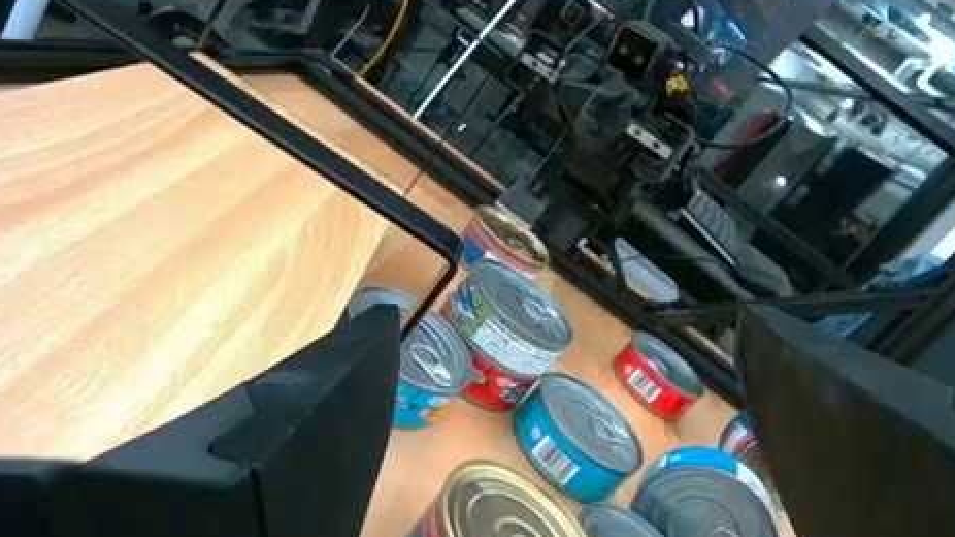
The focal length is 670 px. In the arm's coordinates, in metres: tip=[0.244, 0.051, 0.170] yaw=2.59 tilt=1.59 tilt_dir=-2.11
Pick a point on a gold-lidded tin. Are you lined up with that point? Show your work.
Gold-lidded tin: at (494, 535)
Going straight down, the gripper lands: below the picture
Error right in the picture ≈ 0.093 m
Error up in the picture ≈ 0.133 m
Picture right, in the arm's axes = (cos(yaw), sin(yaw)) = (cos(2.59), sin(2.59)) = (-0.852, 0.524)
Picture up, in the arm's axes = (-sin(yaw), cos(yaw)) = (-0.524, -0.852)
Move = error right × picture right + error up × picture up = 0.093 × (-0.852, 0.524) + 0.133 × (-0.524, -0.852) = (-0.149, -0.065) m
New position = tip + move = (0.244, 0.051) + (-0.149, -0.065) = (0.095, -0.014) m
Distance to move = √((-0.149)² + (-0.065)²) = 0.163 m
Lined up (within 0.02 m)? 0.163 ≥ 0.02, so no
